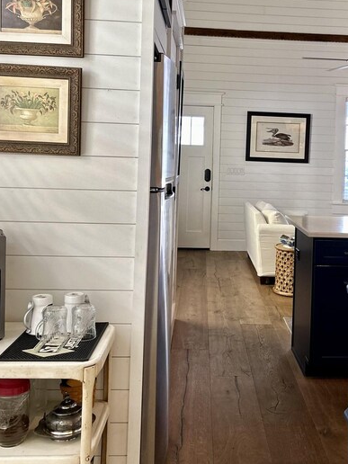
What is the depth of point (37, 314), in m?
1.910
